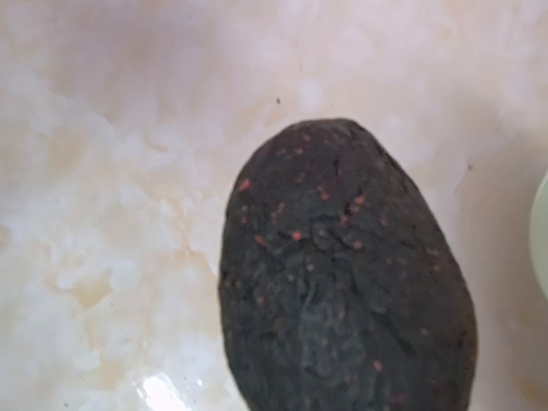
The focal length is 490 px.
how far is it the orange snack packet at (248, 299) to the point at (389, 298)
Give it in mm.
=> not in view
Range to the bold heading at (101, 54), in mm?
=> bold heading not found
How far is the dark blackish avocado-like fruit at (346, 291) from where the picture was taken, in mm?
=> 79
